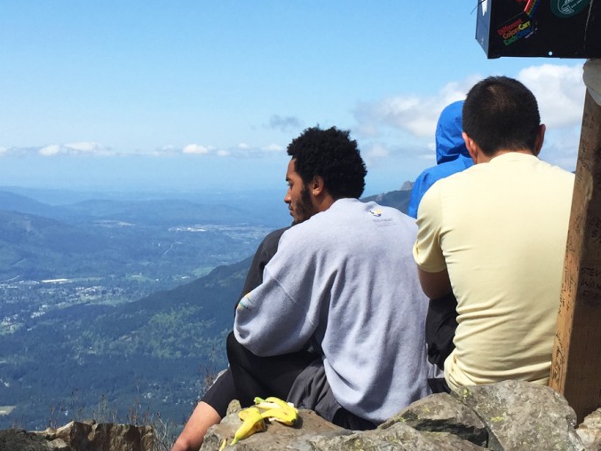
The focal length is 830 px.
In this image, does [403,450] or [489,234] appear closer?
[403,450]

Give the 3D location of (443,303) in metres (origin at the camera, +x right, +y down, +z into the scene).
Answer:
(0.94, 0.51, 5.49)

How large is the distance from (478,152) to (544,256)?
2.86 ft

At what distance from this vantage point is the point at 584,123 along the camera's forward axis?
4628 mm

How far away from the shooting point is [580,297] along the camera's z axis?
4.62m

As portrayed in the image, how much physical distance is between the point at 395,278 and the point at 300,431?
1175mm

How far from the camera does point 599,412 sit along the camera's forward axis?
193 inches

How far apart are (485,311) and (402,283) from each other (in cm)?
73

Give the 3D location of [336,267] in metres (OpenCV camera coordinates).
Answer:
(0.24, 0.28, 5.53)

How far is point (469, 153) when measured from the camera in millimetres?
6126

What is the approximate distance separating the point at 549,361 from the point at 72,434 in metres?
3.77

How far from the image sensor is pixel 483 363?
505cm

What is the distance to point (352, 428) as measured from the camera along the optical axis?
5650 millimetres

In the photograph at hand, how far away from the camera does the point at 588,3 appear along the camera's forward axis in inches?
166

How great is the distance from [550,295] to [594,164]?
88cm

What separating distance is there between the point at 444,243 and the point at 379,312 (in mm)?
808

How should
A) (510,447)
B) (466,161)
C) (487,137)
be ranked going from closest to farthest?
(510,447)
(487,137)
(466,161)

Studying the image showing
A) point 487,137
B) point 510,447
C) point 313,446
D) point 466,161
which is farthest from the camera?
point 466,161

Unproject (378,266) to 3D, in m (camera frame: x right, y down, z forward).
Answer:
(0.52, 0.27, 5.55)

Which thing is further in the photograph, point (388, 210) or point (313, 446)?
point (388, 210)

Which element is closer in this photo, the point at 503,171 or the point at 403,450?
the point at 403,450

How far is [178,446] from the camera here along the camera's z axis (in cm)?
662

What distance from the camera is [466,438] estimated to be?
173 inches
